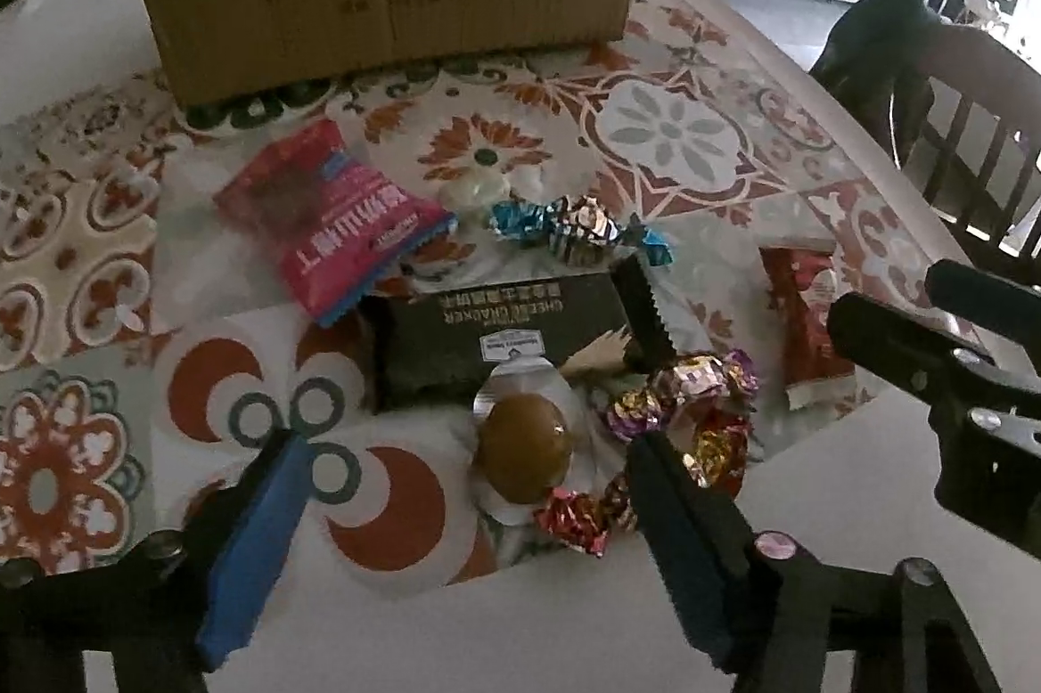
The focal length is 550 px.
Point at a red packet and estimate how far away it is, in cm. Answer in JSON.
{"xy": [803, 313], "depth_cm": 15.7}
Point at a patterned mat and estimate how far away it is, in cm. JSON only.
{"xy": [27, 313], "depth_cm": 16.7}
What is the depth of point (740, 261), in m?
0.192
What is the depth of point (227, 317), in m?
0.171
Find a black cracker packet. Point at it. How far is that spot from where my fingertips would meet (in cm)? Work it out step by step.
Where the fingertips would meet: pixel (466, 438), depth ≈ 13.1 cm
Black cracker packet: pixel (499, 339), depth ≈ 15.9 cm
Forward = object depth - fingertip depth = 15.9 - 13.1 = 2.8 cm
Right of the fingertips ≈ 1.0 cm
Down from the fingertips ≈ -2.2 cm
Distance = √(forward² + right² + down²) = √(2.8² + 1.0² + (-2.2)²) = 3.7 cm
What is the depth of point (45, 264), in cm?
18.1
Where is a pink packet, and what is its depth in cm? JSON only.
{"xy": [331, 224], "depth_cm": 17.0}
